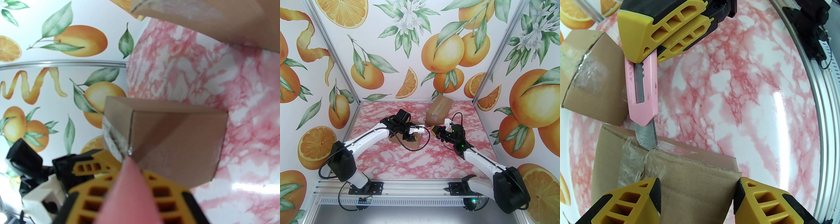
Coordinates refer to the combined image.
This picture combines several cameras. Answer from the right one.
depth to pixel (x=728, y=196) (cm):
7.8
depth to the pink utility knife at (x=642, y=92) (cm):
9.8
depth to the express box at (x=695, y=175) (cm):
8.3
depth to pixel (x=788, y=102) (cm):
24.2
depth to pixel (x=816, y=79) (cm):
23.6
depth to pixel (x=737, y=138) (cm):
24.9
